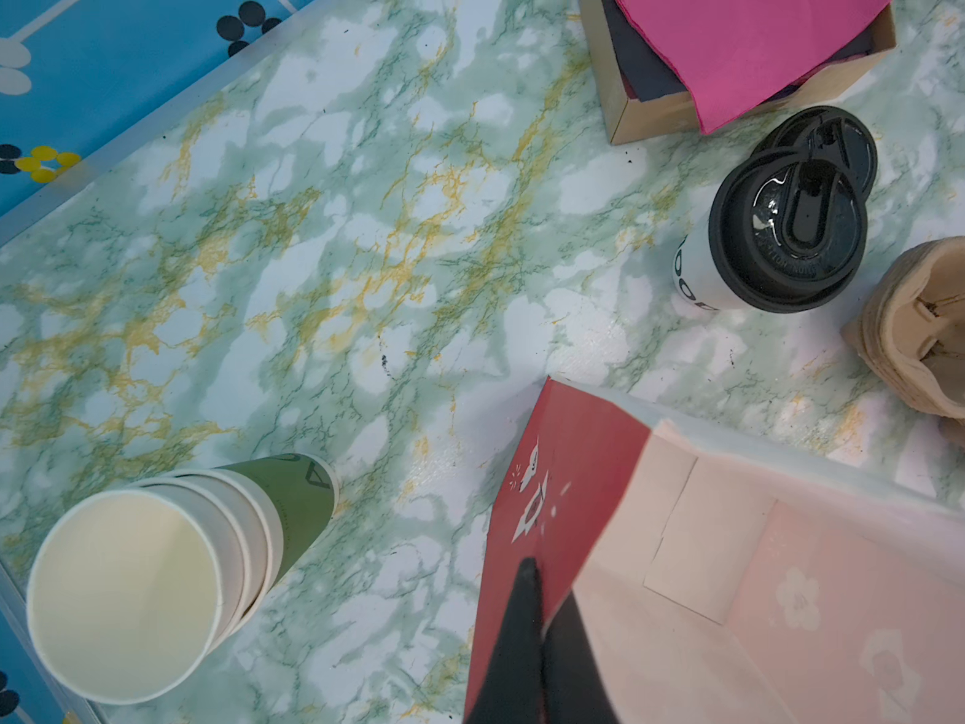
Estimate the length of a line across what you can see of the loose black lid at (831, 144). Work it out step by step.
True span ≈ 7.7 cm
Edges: (781, 124), (877, 164)
Apparent span = √((877 − 781)² + (164 − 124)²) = 104 px
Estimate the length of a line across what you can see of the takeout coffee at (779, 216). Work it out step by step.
True span ≈ 8.5 cm
Edges: (724, 180), (858, 268)
Apparent span = √((858 − 724)² + (268 − 180)²) = 160 px
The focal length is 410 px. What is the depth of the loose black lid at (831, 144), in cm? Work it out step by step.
Depth = focal length × true span / apparent span = 410 × 7.7 / 104 = 30.4 cm
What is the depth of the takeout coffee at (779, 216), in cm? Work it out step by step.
Depth = focal length × true span / apparent span = 410 × 8.5 / 160 = 21.8 cm
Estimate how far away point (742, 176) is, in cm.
23.9
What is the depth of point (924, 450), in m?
0.34
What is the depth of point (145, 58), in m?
0.33
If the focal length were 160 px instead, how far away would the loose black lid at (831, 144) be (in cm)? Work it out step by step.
Depth = focal length × true span / apparent span = 160 × 7.7 / 104 = 11.8 cm
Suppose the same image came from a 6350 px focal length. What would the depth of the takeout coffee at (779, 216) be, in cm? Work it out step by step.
Depth = focal length × true span / apparent span = 6350 × 8.5 / 160 = 337.3 cm
